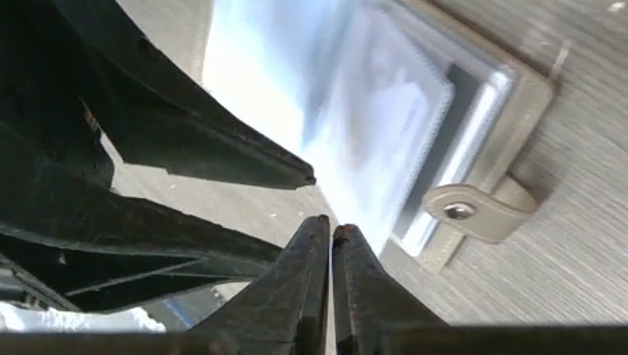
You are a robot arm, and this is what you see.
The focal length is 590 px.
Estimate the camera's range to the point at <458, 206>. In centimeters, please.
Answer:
19.4cm.
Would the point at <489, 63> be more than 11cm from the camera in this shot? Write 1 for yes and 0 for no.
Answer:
1
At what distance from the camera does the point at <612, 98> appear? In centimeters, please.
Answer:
17.3cm.
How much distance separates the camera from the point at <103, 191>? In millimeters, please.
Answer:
165mm.
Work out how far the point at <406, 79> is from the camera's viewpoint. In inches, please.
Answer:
8.2in.
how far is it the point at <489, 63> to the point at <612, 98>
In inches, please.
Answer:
1.5in.
